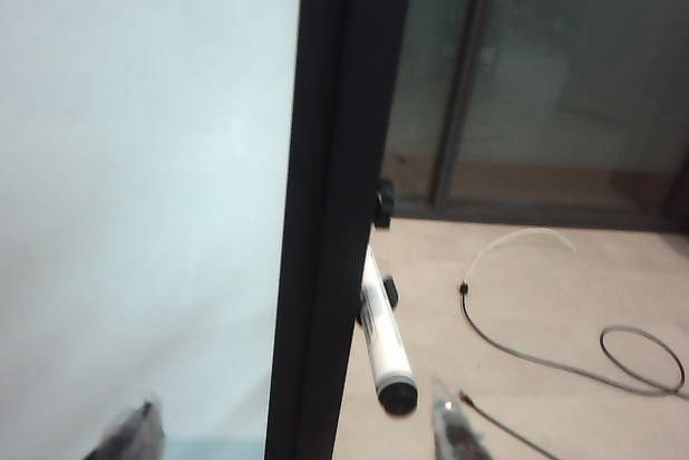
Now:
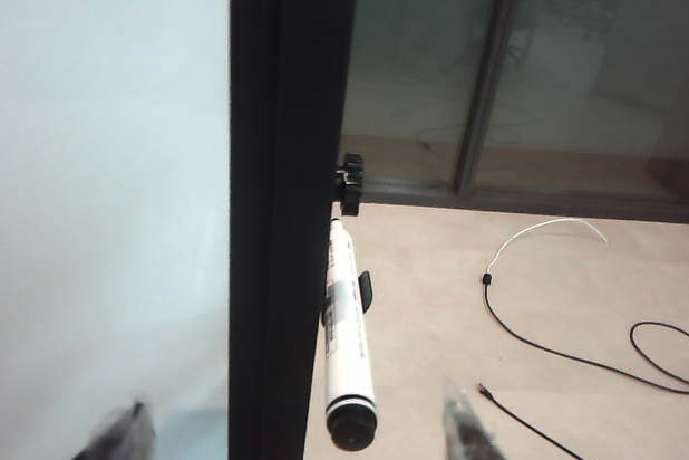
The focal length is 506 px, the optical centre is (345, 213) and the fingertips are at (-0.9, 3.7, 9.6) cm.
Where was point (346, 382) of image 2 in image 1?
[390, 364]
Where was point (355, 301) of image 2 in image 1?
[386, 300]
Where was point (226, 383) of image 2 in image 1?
[269, 378]
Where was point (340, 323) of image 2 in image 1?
[378, 317]
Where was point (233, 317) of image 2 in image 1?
[280, 319]
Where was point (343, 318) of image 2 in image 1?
[380, 313]
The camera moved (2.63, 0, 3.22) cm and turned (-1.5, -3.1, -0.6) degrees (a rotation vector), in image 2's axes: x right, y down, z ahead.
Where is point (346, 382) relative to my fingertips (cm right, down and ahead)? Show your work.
In image 1: (390, 364)
Lens distortion: small
With the camera's turn undone = (390, 364) rotated by (1.5, 3.1, 0.6) degrees = (416, 351)
Disparity in x = 416 - 346 = 70 px
Pixels from centre = 416 - 345 = 71 px
Depth = (focal length * move right - pixels from centre * move ahead) / disparity = (506 * 2.63 - 71 * 3.22) / 70 = (1330.78 - 228.62) / 70 = 1102.16 / 70 = 15.7 cm
Right of the camera = (x - centre x) * depth / focal length = (346 - 345) * 15.7 / 506 = 0.0 cm
Down from the camera = (y - centre y) * depth / focal length = (382 - 213) * 15.7 / 506 = 5.2 cm
Offset = (right, down, depth) - fingertips = (0.0, 5.2, 15.7) - (-0.9, 3.7, 9.6) = (0.9, 1.5, 6.1) cm
Between the fingers? no
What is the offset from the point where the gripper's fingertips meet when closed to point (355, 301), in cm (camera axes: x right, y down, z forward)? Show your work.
In image 1: (386, 300)
Lens distortion: small
With the camera's turn undone = (386, 300) rotated by (1.5, 3.1, 0.6) degrees = (413, 287)
Disparity in x = 413 - 355 = 58 px
Pixels from centre = 413 - 345 = 68 px
Depth = (focal length * move right - pixels from centre * move ahead) / disparity = (506 * 2.63 - 68 * 3.22) / 58 = (1330.78 - 218.96) / 58 = 1111.82 / 58 = 19.2 cm
Right of the camera = (x - centre x) * depth / focal length = (355 - 345) * 19.2 / 506 = 0.4 cm
Down from the camera = (y - centre y) * depth / focal length = (301 - 213) * 19.2 / 506 = 3.3 cm
Offset = (right, down, depth) - fingertips = (0.4, 3.3, 19.2) - (-0.9, 3.7, 9.6) = (1.3, -0.4, 9.6) cm
Between the fingers? no
